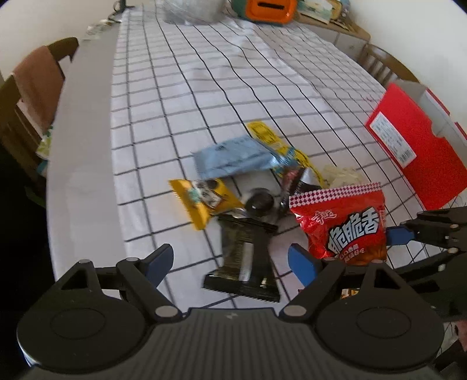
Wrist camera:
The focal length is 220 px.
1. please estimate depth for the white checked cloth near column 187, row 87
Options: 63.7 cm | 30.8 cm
30.8 cm
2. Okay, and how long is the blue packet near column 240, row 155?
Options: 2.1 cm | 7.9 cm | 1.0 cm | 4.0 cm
7.9 cm
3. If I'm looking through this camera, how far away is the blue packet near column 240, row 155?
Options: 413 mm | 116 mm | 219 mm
219 mm
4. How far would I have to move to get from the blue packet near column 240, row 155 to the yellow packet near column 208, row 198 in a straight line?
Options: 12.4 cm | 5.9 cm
5.9 cm
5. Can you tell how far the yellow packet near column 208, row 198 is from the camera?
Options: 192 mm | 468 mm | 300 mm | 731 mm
192 mm
